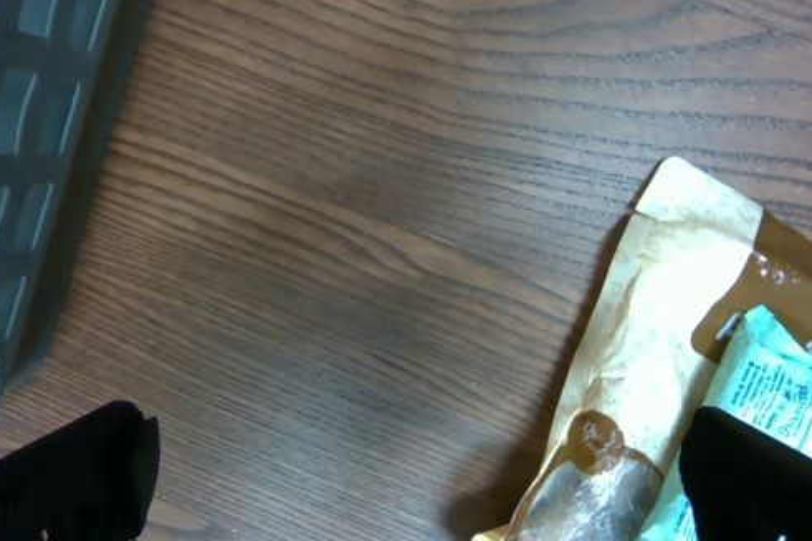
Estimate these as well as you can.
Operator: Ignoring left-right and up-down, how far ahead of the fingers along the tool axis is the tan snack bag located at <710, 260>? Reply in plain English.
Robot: Looks like 110 mm.
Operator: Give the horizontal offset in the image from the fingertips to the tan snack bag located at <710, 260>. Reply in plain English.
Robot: My estimate is 116 mm to the right.
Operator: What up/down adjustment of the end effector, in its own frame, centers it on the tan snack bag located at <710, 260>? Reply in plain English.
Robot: The gripper should go 23 mm down.
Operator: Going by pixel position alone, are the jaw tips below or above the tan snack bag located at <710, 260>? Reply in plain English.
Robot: The jaw tips appear below the tan snack bag located at <710, 260> in the image.
